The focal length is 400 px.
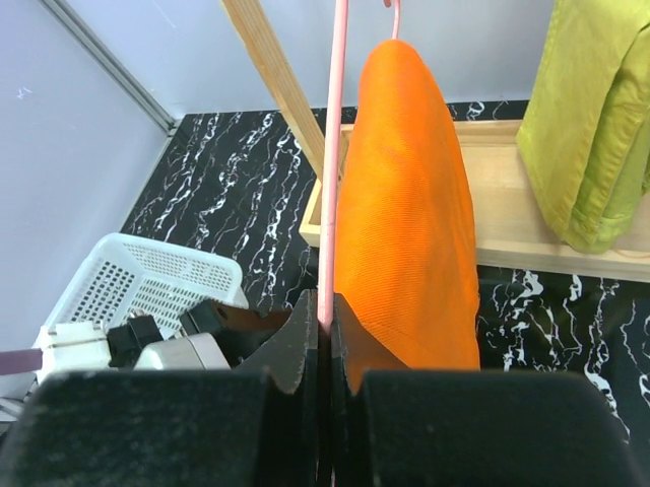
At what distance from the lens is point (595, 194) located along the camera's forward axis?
0.391 m

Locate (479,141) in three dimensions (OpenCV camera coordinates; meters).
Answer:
(0.256, -0.181, 0.672)

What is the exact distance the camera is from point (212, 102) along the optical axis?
0.966 metres

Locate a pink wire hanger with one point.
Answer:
[335,152]

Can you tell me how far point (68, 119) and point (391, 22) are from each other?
0.697 metres

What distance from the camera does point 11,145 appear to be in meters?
0.756

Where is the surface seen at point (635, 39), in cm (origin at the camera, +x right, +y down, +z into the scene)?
(21.5, -14.6, 27.6)

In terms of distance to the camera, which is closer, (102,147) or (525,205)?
(525,205)

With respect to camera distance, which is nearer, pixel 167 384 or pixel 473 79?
pixel 167 384

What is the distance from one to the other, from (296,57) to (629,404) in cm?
75.4

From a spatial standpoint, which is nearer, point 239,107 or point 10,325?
point 10,325

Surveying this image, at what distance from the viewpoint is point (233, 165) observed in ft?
2.879

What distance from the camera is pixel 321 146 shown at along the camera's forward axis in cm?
63.8

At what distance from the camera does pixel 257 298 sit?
2.269ft

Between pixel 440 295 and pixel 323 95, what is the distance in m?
0.707

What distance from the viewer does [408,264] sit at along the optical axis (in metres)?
0.210

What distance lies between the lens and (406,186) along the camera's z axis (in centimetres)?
22.7

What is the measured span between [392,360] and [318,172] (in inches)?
23.55
